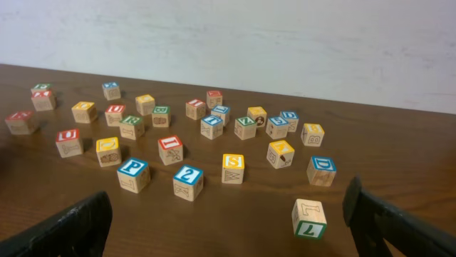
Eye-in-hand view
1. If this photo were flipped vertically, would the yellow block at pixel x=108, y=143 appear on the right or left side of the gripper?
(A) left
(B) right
A
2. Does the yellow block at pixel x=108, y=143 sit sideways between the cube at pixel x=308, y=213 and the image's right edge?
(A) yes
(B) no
B
